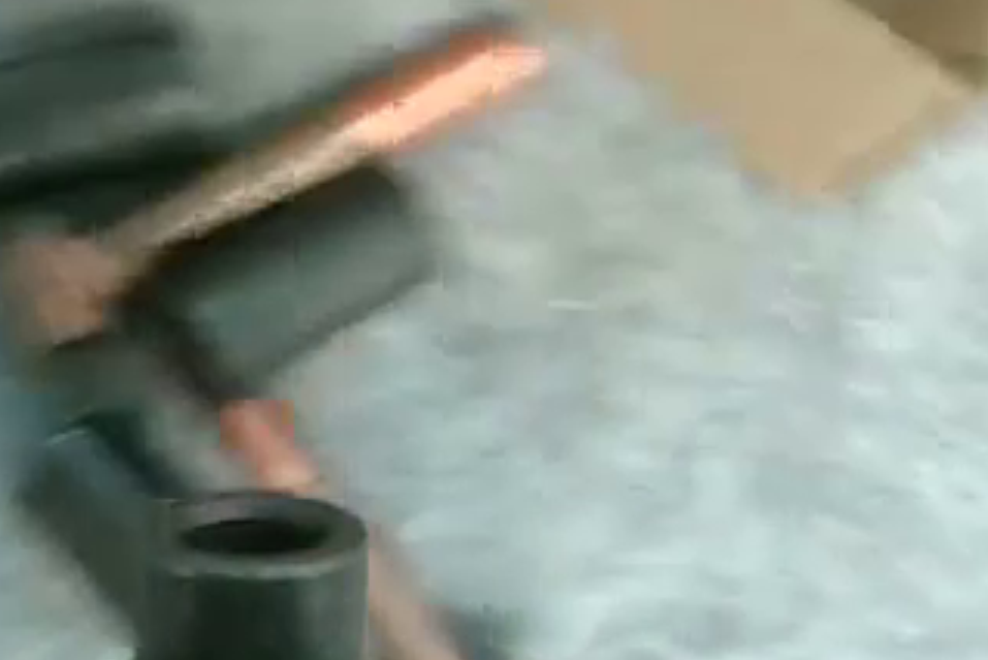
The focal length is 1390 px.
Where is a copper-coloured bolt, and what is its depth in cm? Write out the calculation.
Position in the image: (63, 280)
Edges: (16, 303), (542, 60)
Apparent span = √((542 - 16)² + (303 - 60)²) = 579 px
Actual span ≈ 7.5 cm
Distance = focal length · actual span / apparent span = 1390 · 7.5 / 579 = 18.0 cm
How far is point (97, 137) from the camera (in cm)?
17.2
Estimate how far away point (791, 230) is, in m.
0.186
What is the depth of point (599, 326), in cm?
18.5
